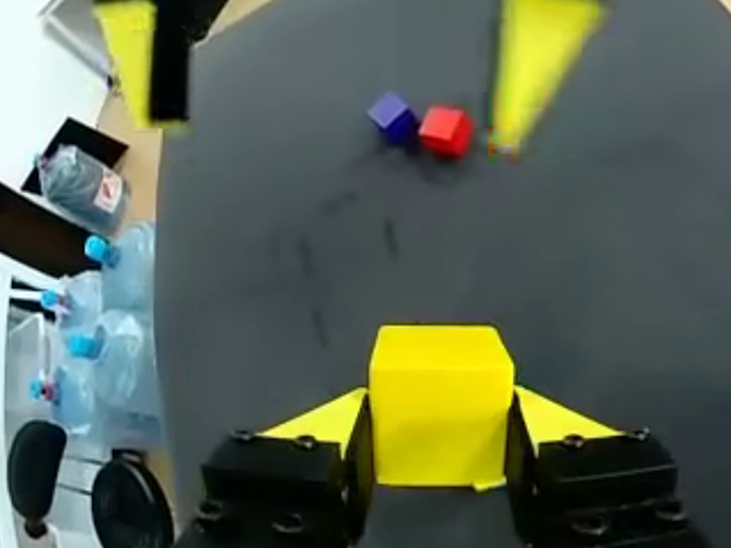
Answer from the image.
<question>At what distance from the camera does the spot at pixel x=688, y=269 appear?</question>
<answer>28.6 cm</answer>
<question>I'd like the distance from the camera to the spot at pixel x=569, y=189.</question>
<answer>34.7 cm</answer>
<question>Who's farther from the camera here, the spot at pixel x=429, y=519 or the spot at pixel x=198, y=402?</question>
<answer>the spot at pixel x=198, y=402</answer>
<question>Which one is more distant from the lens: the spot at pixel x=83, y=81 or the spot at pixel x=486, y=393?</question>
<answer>the spot at pixel x=83, y=81</answer>
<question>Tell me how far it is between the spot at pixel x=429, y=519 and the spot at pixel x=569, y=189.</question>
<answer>27.5 cm</answer>
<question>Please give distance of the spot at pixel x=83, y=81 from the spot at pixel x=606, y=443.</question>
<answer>302.6 cm</answer>
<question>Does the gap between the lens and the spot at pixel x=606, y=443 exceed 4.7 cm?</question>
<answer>yep</answer>
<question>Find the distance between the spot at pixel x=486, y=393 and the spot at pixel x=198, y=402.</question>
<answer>41.5 cm</answer>
